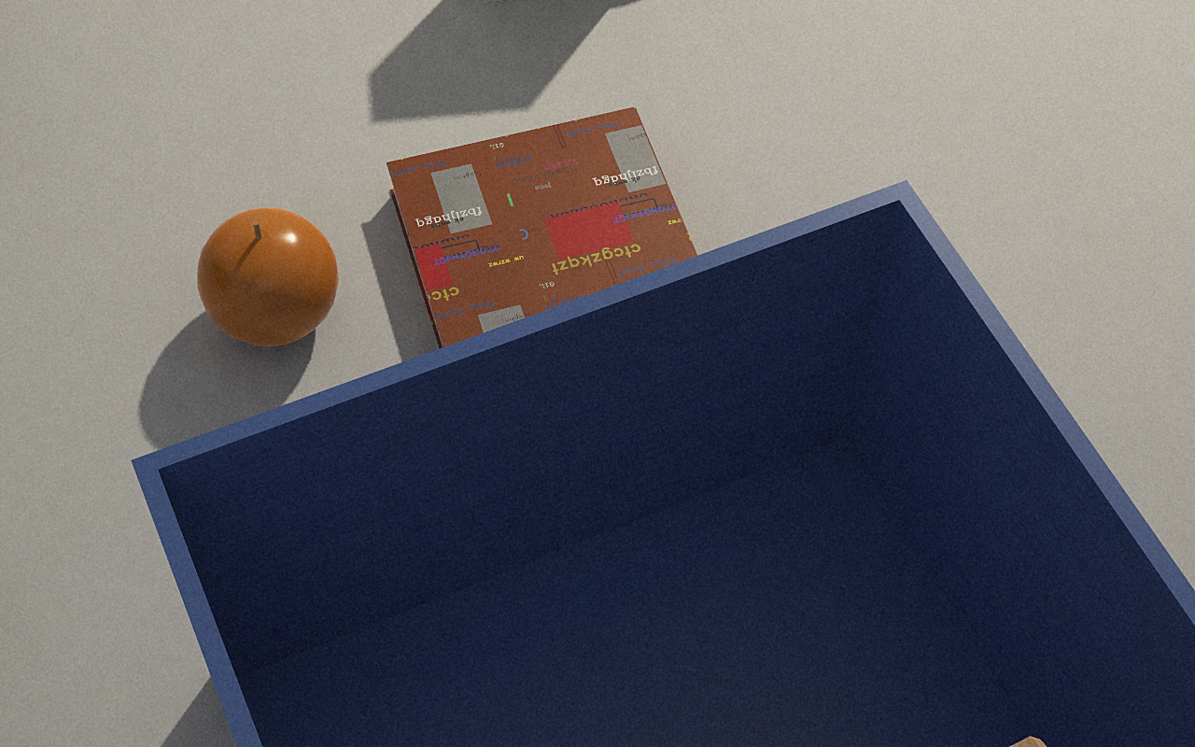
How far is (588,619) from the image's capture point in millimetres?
790

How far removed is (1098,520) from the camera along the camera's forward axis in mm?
643

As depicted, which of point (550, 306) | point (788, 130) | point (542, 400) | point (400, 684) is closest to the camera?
point (542, 400)

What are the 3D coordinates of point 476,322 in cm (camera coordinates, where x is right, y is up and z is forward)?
(-5.5, 2.3, 85.2)

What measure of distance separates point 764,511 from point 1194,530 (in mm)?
187

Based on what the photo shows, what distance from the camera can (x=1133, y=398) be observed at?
85.8cm

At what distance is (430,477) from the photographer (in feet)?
2.346

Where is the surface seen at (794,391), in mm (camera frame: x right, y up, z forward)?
(82, -8, 786)

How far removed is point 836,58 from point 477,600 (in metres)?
0.358

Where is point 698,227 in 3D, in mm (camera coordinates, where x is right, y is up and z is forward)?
(49, 70, 910)

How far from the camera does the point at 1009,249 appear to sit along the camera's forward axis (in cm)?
90.4

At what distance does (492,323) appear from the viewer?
0.851 metres

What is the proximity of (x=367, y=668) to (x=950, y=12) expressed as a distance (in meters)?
0.470

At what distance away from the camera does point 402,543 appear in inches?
29.36

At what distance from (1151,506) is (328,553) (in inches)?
14.18

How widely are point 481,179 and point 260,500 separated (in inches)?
10.58

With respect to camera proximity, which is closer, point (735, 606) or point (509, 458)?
point (509, 458)

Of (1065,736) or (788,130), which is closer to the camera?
(1065,736)

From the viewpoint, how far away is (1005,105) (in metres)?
0.955

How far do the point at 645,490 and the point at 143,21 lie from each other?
393mm

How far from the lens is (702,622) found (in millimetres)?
790

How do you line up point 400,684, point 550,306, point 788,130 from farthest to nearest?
point 788,130, point 550,306, point 400,684

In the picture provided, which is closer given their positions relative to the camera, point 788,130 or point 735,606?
point 735,606
